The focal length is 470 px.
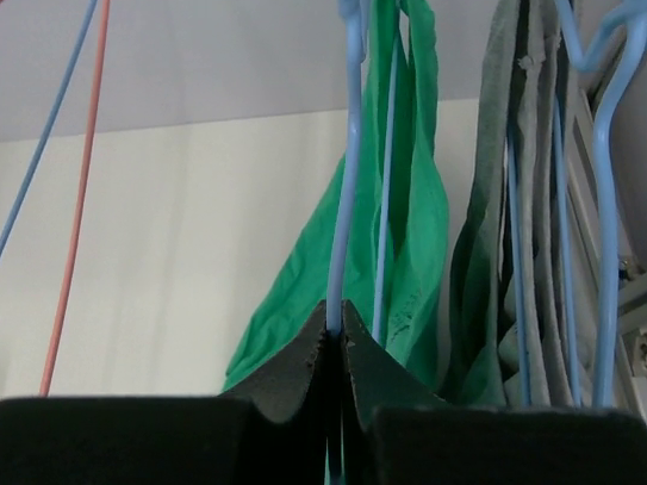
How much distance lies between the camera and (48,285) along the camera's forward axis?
61.1 centimetres

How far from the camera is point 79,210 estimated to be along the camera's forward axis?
0.638 m

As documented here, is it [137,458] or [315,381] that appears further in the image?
[315,381]

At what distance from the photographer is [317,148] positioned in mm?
618

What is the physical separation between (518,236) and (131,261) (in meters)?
0.509

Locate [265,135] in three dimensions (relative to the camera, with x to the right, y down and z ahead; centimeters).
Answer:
(-7.9, -14.6, 63.9)

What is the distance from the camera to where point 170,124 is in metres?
0.668

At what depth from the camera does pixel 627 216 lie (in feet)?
1.679

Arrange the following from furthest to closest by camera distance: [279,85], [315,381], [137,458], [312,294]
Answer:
[279,85] → [312,294] → [315,381] → [137,458]

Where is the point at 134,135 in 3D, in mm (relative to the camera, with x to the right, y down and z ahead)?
(-269, -153, 676)

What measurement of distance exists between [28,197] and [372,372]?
72.3 cm

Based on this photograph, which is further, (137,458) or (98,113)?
(98,113)

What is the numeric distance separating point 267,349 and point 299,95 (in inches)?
12.70

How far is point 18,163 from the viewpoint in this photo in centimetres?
69.2

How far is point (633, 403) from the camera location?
425mm

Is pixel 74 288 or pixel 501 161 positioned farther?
pixel 74 288

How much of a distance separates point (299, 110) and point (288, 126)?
0.089 feet

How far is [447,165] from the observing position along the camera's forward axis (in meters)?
0.578

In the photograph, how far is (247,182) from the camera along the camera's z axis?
61.7 cm

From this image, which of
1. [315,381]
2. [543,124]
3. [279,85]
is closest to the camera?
[315,381]

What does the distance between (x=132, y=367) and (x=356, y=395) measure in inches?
21.22

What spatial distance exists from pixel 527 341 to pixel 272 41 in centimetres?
44.3

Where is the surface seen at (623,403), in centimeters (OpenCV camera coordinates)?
(29.2, 15.7, 43.6)
